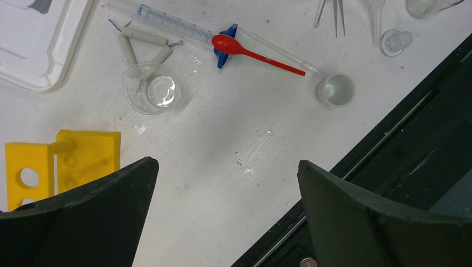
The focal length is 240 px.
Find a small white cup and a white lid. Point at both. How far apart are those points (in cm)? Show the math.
Small white cup: at (337, 87), depth: about 33.9 cm
White lid: at (40, 35), depth: about 30.1 cm
Offset across the image: about 39.5 cm
Depth offset = 33.9 - 30.1 = 3.8 cm
Distance = sqrt(offset across the image^2 + depth offset^2) = sqrt(39.5^2 + 3.8^2) = 39.7 cm
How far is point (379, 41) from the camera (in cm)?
34.4
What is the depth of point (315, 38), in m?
0.337
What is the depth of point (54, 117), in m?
0.319
